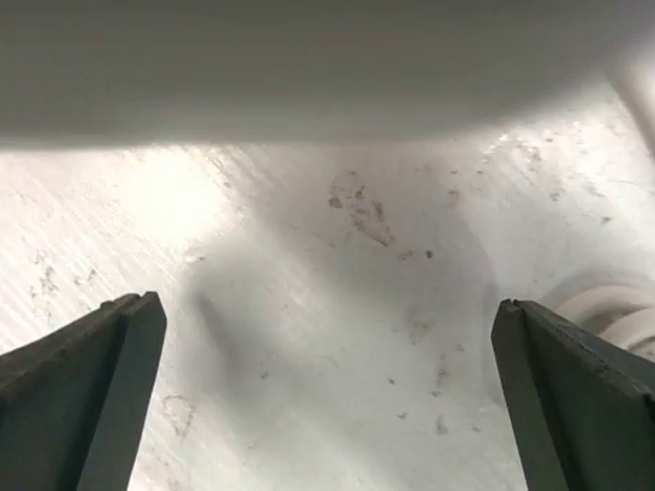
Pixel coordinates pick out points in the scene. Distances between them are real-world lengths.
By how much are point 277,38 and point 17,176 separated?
0.082 meters

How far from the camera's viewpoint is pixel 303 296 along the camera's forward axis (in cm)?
16.7

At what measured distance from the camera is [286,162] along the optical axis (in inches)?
6.30

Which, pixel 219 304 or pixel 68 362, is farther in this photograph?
pixel 219 304

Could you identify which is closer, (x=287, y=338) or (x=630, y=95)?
(x=630, y=95)

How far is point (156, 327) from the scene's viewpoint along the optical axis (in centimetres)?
15.2

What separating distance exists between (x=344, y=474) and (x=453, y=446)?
32 millimetres

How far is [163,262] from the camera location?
0.170 m

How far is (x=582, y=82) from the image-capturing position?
147 mm

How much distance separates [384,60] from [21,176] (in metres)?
0.104

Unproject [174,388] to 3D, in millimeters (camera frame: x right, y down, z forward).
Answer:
(-44, 41, 178)

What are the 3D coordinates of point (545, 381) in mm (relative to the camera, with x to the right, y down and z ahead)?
(41, 26, 115)

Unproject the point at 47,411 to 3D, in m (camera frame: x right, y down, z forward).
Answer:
(-0.043, 0.025, 0.095)

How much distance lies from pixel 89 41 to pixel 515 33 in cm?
10.9

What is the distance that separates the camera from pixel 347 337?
0.168 meters

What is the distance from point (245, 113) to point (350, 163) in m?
0.030

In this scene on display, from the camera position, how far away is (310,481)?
0.178 m

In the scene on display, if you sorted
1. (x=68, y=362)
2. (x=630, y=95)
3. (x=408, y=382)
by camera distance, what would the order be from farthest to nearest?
(x=408, y=382) → (x=630, y=95) → (x=68, y=362)

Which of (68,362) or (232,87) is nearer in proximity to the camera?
(68,362)

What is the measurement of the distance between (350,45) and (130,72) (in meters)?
0.058

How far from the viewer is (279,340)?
0.171 meters

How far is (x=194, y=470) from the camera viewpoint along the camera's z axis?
0.599ft

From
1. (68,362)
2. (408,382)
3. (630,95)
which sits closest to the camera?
(68,362)
